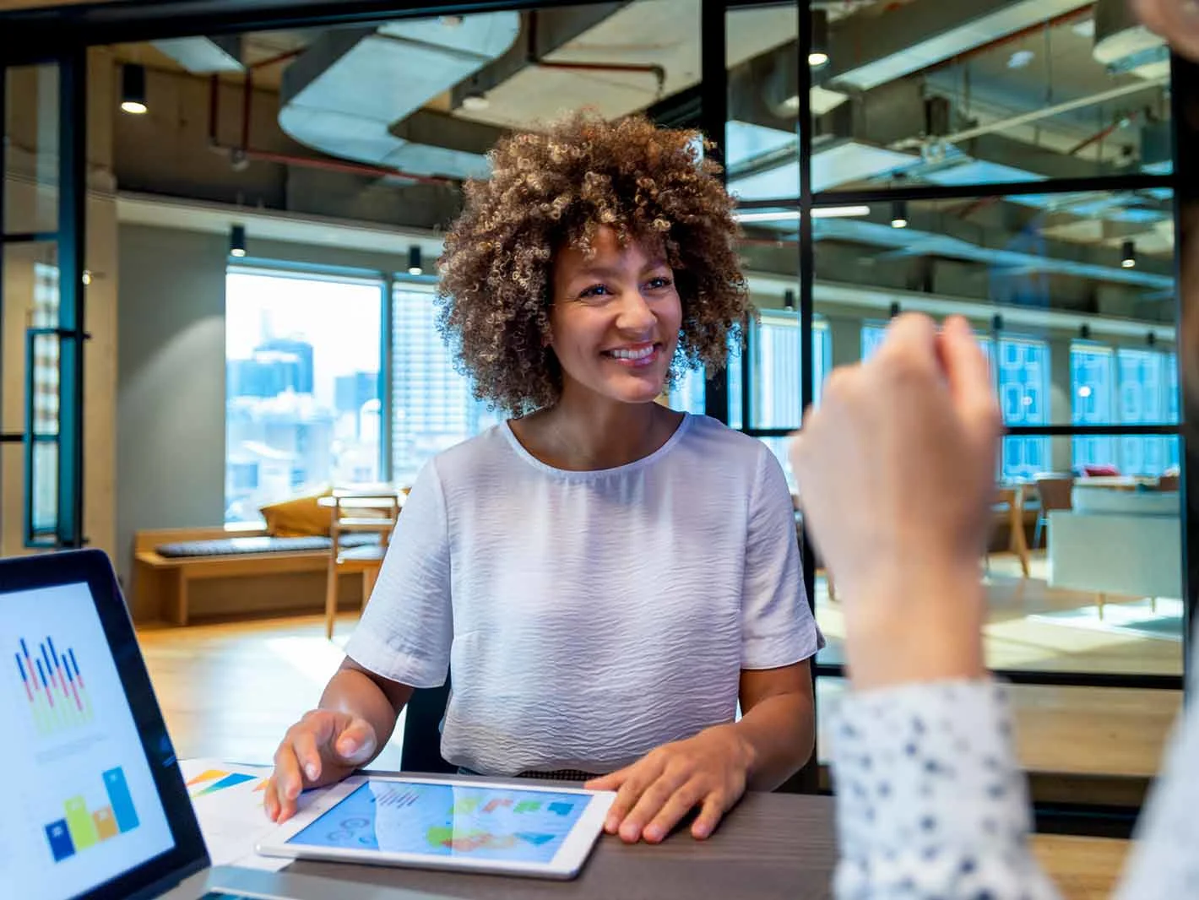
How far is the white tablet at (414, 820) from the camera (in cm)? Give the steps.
Edge pixels: (296, 813), (600, 836)
Actual size ≈ 26.5 cm
Size in the image = sqrt((600 - 296)^2 + (836 - 813)^2) = 305 px
Focal length ≈ 980 px
Distance from the camera = focal length * actual size / size in the image = 980 * 26.5 / 305 = 85.1 cm
